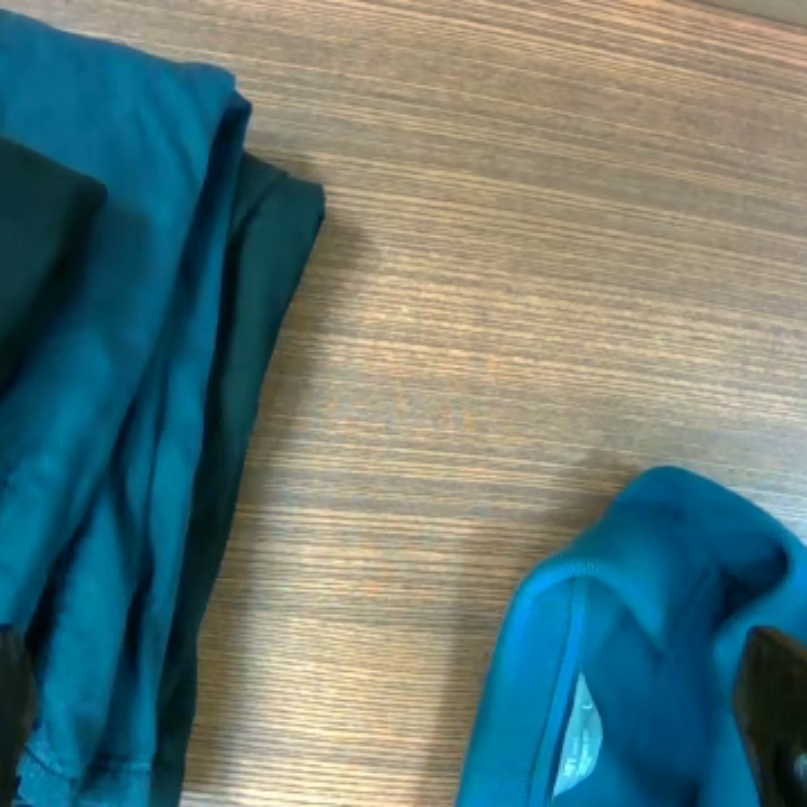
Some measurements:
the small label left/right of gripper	right
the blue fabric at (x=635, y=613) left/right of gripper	right
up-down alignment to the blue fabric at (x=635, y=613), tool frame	down by 0.10m
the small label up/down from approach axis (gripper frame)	down by 0.15m
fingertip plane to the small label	0.12m
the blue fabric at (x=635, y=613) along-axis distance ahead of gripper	0.13m
